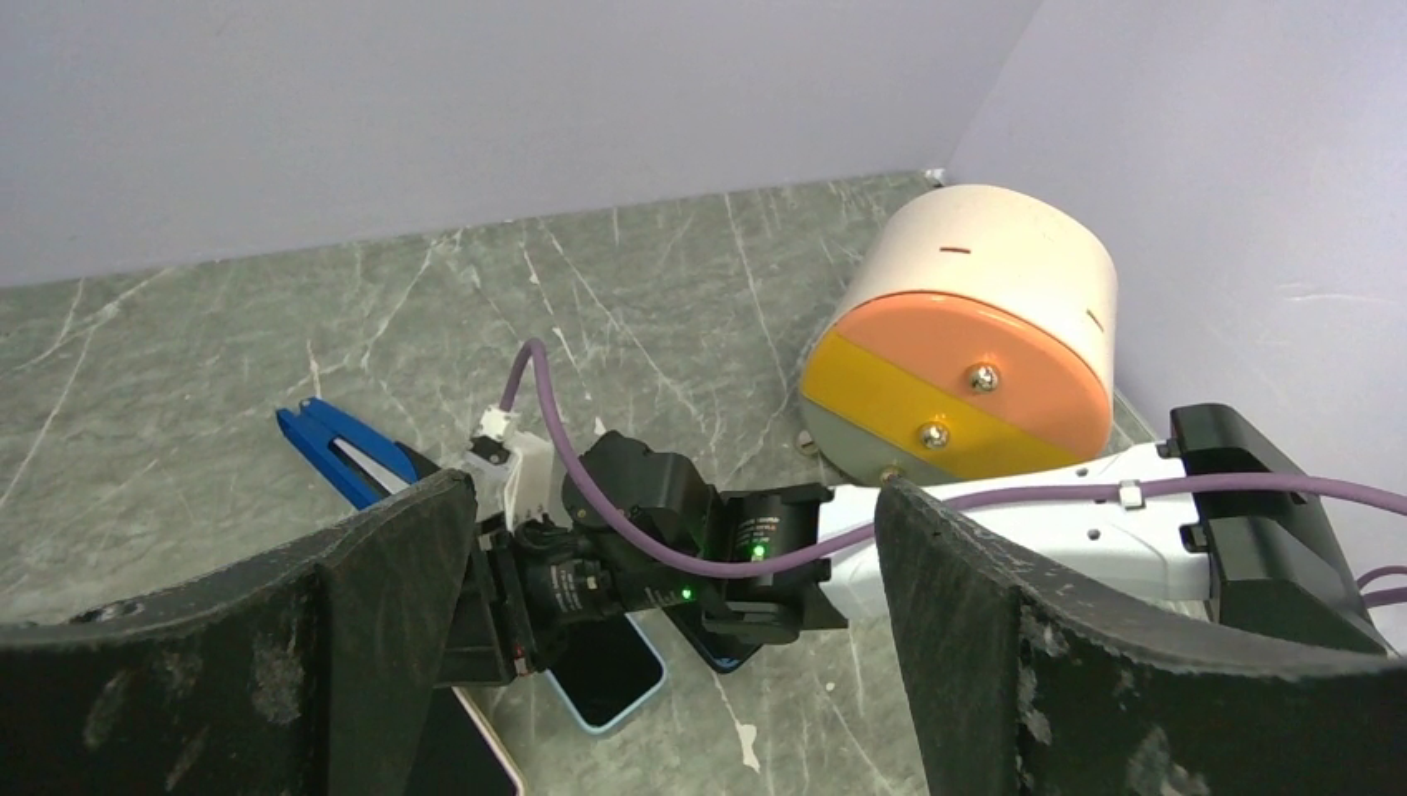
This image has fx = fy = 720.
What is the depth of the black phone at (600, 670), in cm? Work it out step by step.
Physical size ≈ 7.4 cm
Edge pixels: (562, 699), (645, 637)
Size in pixels = √((645 − 562)² + (699 − 637)²) = 104 px
Distance from the camera = focal length × physical size ÷ size in pixels = 720 × 7.4 ÷ 104 = 51.2 cm
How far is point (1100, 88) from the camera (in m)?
0.835
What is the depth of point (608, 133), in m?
0.765
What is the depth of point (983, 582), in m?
0.092
